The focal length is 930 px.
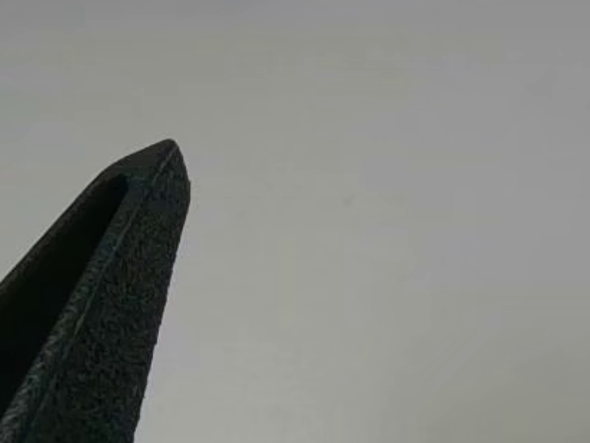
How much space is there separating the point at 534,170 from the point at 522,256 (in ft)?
0.132

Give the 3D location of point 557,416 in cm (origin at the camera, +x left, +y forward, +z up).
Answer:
(-6.9, 23.8, -5.1)

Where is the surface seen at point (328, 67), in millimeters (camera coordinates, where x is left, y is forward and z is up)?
(-15, 377, 62)

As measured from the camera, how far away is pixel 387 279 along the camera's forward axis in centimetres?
28.7

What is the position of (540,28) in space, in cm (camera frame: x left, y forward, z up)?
(-10.2, 37.2, 8.0)

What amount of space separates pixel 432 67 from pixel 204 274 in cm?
12.8

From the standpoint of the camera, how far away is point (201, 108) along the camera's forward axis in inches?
14.65

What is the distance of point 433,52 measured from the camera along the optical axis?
0.371 m

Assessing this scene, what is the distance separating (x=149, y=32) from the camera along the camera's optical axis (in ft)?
1.383

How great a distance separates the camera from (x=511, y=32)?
372 mm

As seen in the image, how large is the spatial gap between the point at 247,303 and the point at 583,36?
0.583 ft

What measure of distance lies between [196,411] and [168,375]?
0.056 feet

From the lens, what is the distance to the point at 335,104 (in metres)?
0.358

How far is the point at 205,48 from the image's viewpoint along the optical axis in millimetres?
404

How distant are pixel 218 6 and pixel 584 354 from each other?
248 mm

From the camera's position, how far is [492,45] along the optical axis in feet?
1.212

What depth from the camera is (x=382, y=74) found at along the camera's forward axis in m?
0.367
